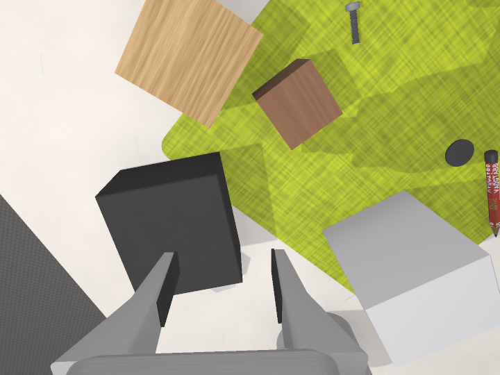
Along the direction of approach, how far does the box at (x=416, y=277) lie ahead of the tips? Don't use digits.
Four centimetres.
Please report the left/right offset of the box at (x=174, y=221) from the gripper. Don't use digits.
Left by four centimetres.
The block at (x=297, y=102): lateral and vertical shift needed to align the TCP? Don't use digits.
Right by four centimetres / up by five centimetres.
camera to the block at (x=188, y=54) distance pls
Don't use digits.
Sixteen centimetres.
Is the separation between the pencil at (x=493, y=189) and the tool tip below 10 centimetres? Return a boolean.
False
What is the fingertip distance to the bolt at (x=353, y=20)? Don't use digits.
Eighteen centimetres.
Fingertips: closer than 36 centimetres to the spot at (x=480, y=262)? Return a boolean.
True
